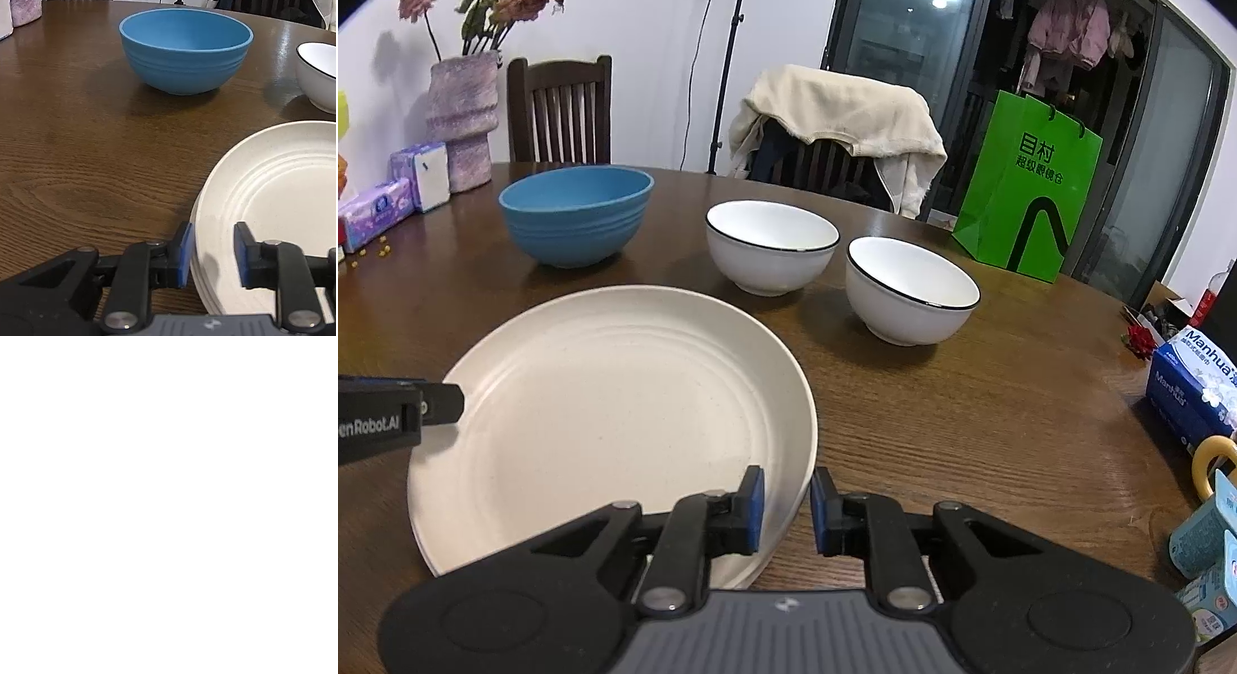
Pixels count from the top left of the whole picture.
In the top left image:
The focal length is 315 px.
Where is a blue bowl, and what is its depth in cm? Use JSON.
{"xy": [186, 56], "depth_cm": 27.8}
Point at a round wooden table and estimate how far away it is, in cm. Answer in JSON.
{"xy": [47, 140], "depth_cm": 26.8}
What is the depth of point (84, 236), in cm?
20.1
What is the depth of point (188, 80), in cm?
30.5
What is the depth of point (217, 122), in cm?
32.0
